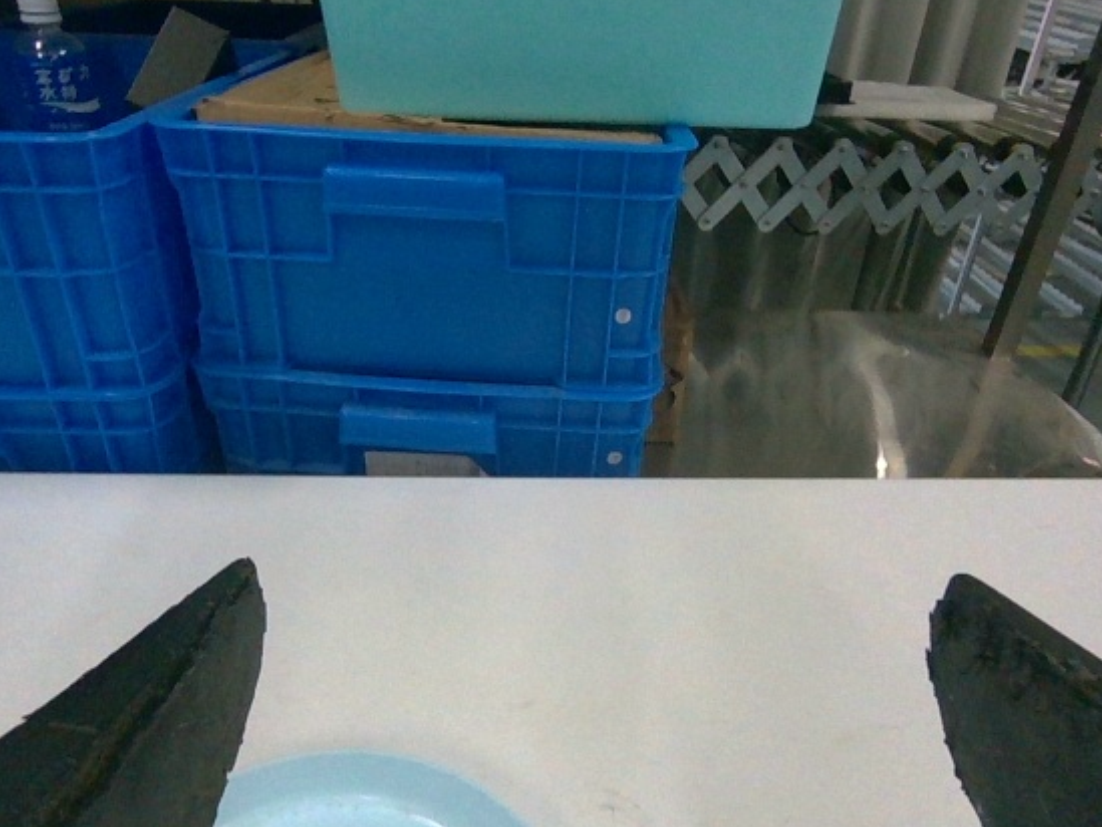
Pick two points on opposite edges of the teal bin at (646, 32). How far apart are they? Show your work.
Physical span ≈ 30.5 cm
Endpoints: (328, 26), (832, 36)
Apparent span = √((832 - 328)² + (36 - 26)²) = 504 px
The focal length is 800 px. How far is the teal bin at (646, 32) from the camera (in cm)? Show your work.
Distance from the camera = focal length × physical span / apparent span = 800 × 30.5 / 504 = 48.4 cm
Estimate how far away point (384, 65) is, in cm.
49.5
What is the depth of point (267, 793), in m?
0.31
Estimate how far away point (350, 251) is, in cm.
49.0
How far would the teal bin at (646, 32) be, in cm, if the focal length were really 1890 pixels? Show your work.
Distance from the camera = focal length × physical span / apparent span = 1890 × 30.5 / 504 = 114.4 cm
